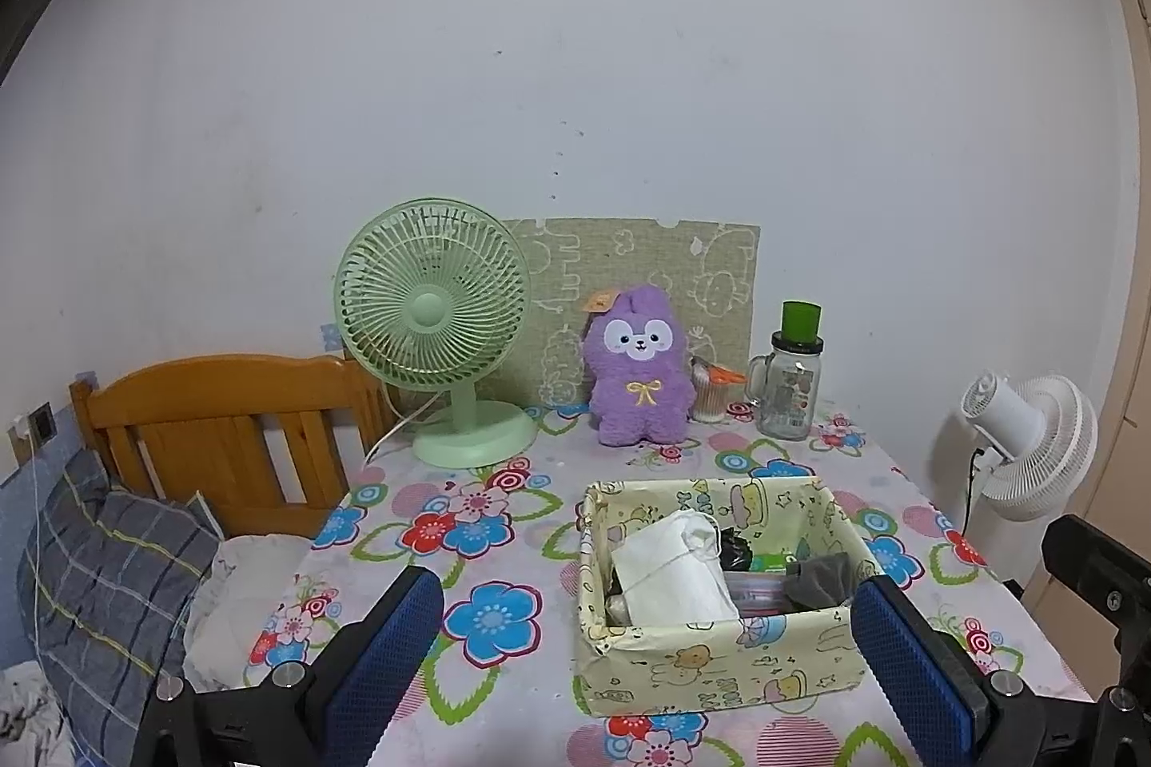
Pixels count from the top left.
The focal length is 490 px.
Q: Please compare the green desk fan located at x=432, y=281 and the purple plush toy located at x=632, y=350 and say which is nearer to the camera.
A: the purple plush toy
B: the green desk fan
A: B
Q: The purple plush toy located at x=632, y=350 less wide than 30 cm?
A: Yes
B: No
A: A
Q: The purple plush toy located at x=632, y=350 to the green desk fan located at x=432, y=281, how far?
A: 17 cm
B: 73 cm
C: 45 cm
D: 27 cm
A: D
